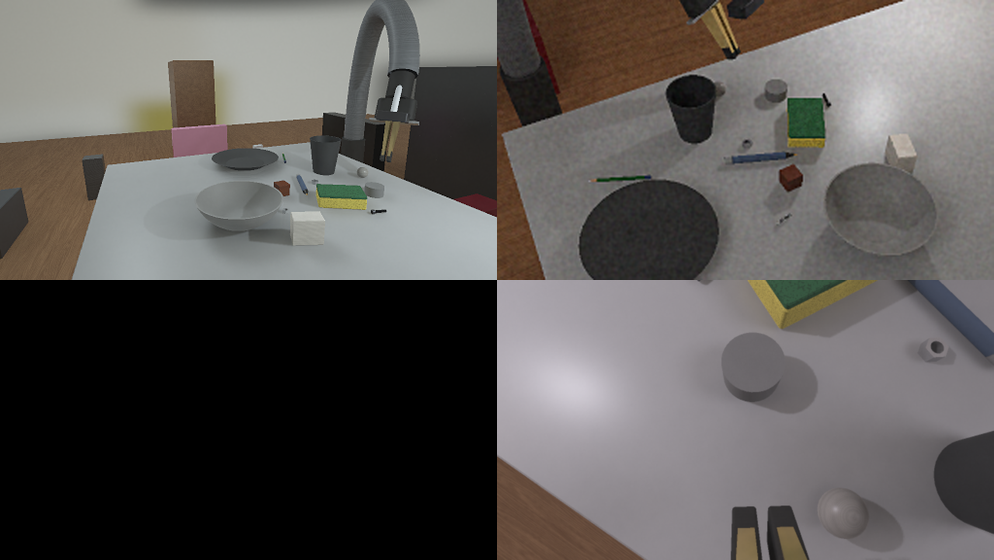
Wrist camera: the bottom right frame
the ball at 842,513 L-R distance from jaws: 2 inches to the right
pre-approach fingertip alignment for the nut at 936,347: 6 inches to the right / 3 inches up
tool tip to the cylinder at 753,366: 4 inches
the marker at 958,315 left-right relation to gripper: right
